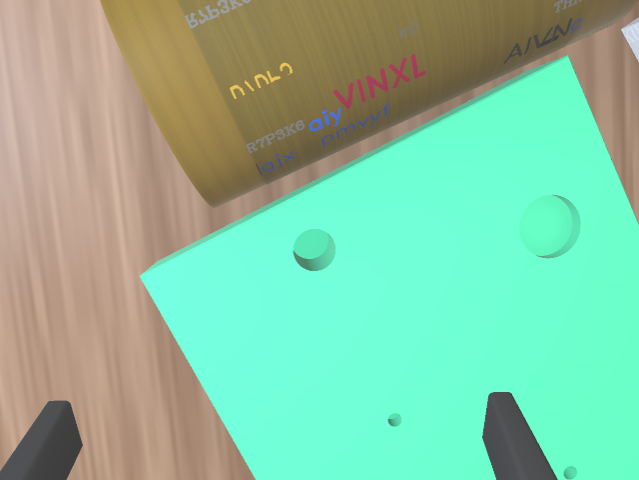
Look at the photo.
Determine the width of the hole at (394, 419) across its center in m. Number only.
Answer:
0.004
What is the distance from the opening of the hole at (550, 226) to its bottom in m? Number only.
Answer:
0.005
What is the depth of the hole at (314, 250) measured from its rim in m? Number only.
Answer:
0.022
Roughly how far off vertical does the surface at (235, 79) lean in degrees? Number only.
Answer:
74
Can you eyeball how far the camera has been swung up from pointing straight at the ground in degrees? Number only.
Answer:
9
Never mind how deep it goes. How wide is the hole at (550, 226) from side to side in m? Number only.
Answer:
0.019
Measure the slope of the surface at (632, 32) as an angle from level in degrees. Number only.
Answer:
90
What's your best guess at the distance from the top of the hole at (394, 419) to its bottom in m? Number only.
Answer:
0.005
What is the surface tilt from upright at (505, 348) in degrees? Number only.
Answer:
90
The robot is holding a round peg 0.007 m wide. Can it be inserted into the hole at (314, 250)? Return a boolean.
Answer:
True
